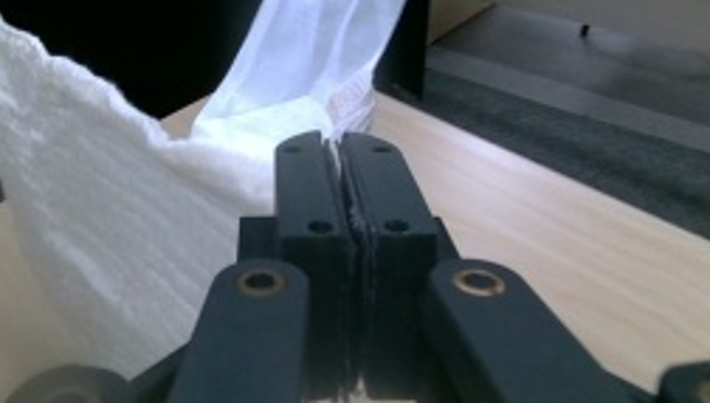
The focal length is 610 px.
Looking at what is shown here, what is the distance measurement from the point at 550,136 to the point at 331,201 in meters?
1.63

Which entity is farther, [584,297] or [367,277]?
[584,297]

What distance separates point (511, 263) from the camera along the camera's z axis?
18.42 inches

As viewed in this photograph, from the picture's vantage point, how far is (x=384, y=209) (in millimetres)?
84

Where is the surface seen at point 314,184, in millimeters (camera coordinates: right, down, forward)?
(-6, -2, 88)

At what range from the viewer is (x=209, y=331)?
6.1 centimetres

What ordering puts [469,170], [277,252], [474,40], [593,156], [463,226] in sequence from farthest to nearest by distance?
1. [474,40]
2. [593,156]
3. [469,170]
4. [463,226]
5. [277,252]

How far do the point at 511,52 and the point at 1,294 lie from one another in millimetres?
1757

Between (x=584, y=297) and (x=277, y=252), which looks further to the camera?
(x=584, y=297)

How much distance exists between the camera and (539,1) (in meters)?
1.61

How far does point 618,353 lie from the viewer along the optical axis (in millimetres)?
408

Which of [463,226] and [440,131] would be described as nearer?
[463,226]

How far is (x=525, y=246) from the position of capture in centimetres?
47.9

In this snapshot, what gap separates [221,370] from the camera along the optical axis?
2.21 inches

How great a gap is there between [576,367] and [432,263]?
23 millimetres

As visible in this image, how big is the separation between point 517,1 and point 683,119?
0.50 m

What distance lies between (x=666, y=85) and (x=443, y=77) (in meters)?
0.59

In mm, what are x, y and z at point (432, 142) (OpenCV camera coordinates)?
(71, -56, 588)

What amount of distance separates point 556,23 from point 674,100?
1.750ft

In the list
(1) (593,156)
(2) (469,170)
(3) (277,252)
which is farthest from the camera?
(1) (593,156)

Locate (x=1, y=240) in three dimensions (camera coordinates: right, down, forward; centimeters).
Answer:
(-33.0, 3.8, 54.1)

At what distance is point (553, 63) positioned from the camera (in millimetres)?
1889

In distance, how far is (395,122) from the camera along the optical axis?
61.8 centimetres
